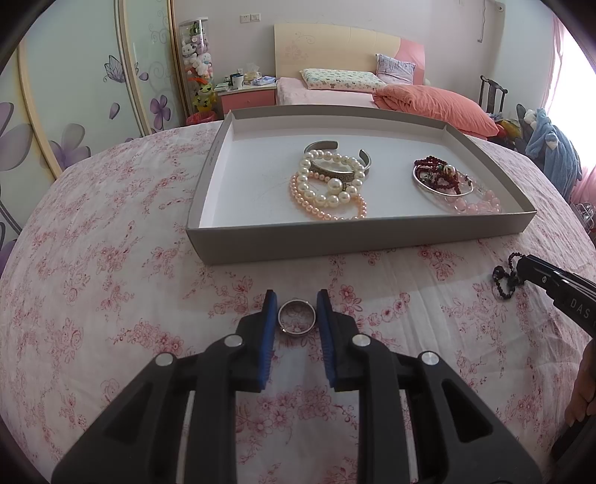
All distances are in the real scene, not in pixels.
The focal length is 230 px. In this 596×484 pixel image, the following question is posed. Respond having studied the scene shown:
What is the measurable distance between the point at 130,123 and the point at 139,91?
229 mm

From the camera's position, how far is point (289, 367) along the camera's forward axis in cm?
10.6

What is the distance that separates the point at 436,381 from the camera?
50 mm

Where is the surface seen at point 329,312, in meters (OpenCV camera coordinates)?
(0.014, 0.030, 0.096)

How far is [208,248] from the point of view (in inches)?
5.10

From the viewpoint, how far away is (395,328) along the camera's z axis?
0.388 ft

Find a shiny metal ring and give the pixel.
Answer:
(297, 317)

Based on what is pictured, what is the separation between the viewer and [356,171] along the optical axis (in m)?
0.188

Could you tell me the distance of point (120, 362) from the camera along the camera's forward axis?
96mm

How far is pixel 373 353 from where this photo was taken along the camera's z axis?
6.7 centimetres

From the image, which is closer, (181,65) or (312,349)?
(312,349)

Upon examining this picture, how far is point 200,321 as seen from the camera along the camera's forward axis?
0.120m

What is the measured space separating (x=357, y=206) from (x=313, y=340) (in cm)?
11.0

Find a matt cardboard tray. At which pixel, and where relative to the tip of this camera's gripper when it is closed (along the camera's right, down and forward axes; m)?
(358, 238), offset (0.037, -0.037, 0.005)

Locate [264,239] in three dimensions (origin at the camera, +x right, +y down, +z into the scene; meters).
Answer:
(-0.018, -0.002, 0.127)

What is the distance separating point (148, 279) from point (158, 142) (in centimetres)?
25.3

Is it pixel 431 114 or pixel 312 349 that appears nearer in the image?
pixel 312 349

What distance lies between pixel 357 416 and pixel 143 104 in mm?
1704

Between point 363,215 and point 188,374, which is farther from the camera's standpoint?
point 363,215
